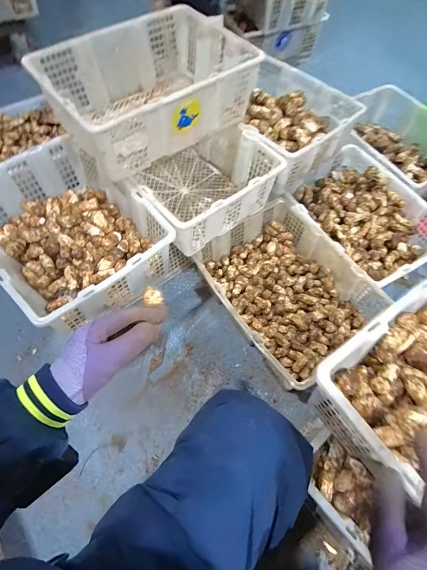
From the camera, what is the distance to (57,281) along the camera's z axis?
0.78m

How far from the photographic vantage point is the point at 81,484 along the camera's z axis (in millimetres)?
749

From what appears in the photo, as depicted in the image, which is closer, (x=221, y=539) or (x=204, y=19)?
(x=221, y=539)

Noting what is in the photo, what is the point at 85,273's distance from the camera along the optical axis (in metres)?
0.80

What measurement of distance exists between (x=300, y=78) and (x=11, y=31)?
1232mm

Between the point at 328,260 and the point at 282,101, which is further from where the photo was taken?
the point at 282,101

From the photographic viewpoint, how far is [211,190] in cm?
99.0

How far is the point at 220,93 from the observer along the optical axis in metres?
0.77

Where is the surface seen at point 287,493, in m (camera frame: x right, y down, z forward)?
(0.093, 0.263, 0.406)

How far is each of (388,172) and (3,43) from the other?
5.416 ft

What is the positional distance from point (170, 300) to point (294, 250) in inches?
16.23

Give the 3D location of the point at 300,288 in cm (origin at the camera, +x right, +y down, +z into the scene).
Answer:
(24.6, 1.2, 92.8)

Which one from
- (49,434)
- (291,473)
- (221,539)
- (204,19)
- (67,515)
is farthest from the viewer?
(204,19)

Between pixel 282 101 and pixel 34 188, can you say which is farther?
pixel 282 101

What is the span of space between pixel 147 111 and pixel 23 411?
615mm

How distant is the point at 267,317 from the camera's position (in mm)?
895

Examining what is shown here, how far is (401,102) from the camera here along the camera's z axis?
124.8 centimetres

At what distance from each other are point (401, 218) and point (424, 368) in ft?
2.17

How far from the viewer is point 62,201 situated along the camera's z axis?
0.90 meters

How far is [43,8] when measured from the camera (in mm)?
1822

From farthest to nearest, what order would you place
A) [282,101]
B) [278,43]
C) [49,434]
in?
[278,43] → [282,101] → [49,434]

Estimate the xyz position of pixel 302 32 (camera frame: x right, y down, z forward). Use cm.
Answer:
(39.6, -111.8, 149.1)

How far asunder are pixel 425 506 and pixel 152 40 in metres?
1.09
